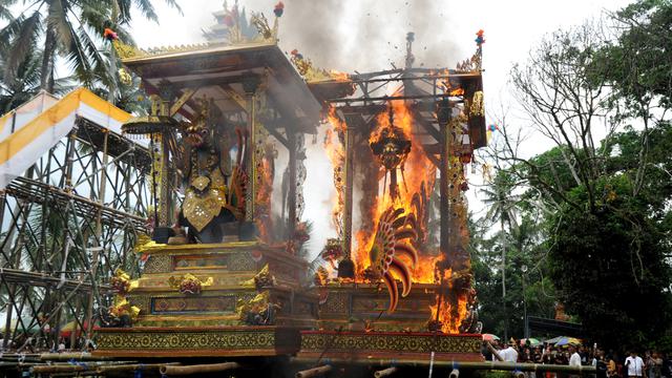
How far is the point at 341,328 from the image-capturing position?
9.81m

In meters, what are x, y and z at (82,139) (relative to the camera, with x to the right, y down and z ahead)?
(-9.17, -1.80, 23.23)

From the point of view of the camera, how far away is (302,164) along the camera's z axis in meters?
13.0

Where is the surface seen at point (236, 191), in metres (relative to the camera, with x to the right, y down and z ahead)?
(-1.61, 0.04, 10.43)

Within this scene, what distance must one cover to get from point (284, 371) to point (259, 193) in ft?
9.35

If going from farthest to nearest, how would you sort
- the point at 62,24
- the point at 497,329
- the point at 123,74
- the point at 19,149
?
the point at 497,329 → the point at 62,24 → the point at 19,149 → the point at 123,74

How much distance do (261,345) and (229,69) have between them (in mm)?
4353

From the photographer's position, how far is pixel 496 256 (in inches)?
2100

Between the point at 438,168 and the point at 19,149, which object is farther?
the point at 19,149

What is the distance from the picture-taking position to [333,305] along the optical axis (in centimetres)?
1059

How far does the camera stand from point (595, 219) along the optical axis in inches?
958

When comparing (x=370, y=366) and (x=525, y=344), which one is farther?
(x=525, y=344)

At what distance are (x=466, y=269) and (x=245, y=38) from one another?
507 cm

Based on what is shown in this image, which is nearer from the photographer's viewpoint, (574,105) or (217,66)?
(217,66)

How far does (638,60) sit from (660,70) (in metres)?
0.92

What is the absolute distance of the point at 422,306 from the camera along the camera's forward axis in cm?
1026

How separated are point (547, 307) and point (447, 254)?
4088 centimetres

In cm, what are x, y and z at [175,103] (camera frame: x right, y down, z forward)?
(-266, -142, 1066)

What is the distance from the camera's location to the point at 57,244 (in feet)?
78.1

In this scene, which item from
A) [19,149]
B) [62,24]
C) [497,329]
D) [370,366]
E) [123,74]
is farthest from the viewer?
[497,329]

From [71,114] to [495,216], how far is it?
35419 millimetres

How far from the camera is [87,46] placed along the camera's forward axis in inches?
1033

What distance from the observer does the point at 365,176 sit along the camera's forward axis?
12.4 m
